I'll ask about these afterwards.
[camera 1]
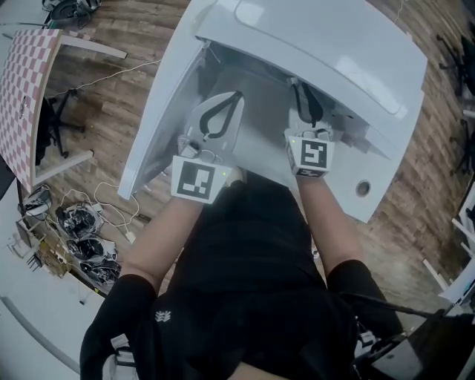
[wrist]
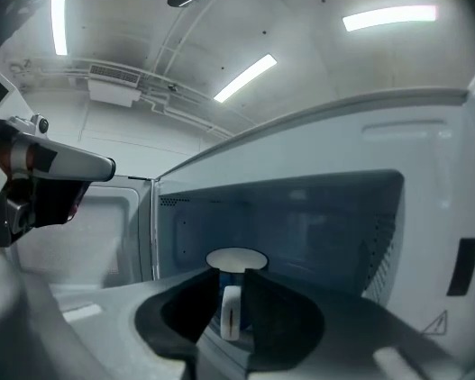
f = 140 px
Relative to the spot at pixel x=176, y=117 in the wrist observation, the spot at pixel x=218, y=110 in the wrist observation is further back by 0.87m.
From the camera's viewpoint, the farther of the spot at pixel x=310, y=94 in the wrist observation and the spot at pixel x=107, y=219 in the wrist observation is the spot at pixel x=310, y=94 in the wrist observation.
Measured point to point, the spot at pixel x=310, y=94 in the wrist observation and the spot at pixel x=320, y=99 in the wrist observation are 0.36m apart.
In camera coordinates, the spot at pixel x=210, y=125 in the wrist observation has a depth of 3.09m.
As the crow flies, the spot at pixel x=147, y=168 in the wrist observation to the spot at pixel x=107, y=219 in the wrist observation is 3.04m.
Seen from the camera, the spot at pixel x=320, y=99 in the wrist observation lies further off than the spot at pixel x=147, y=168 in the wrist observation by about 0.51m.
